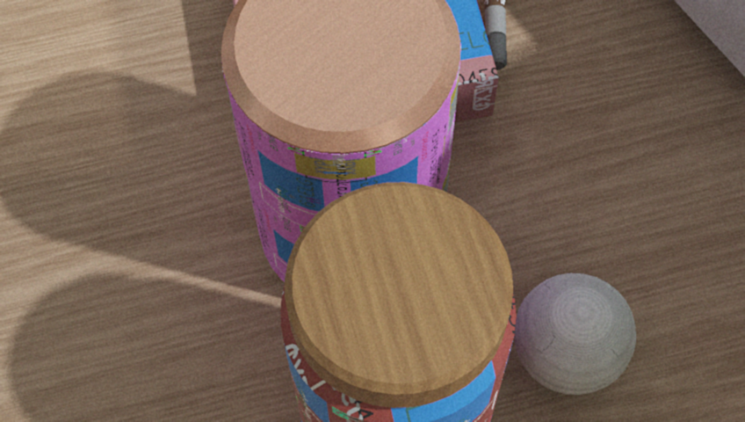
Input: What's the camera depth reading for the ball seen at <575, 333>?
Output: 15.2 in, roughly.
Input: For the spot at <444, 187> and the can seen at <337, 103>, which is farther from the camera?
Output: The spot at <444, 187> is deeper.
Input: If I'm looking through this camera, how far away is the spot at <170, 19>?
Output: The depth is 19.1 in.
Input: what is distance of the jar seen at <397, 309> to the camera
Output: 11.7 in.
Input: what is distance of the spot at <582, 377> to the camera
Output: The depth is 15.4 in.
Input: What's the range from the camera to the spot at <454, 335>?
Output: It's about 11.6 in away.
